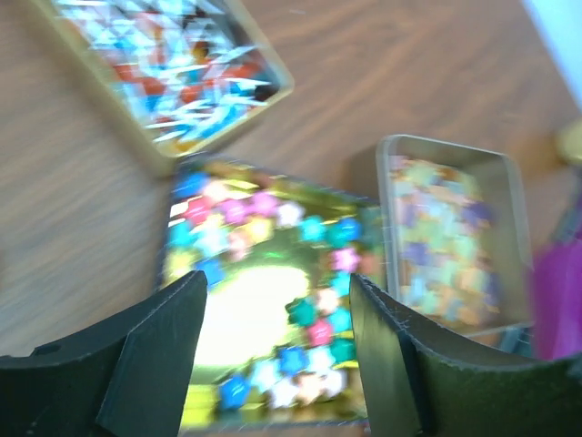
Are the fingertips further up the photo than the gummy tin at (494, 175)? No
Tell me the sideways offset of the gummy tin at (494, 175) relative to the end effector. Right by 23.6 cm
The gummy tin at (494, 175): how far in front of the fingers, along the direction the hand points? 22.6 cm
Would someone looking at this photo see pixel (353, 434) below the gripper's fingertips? Yes
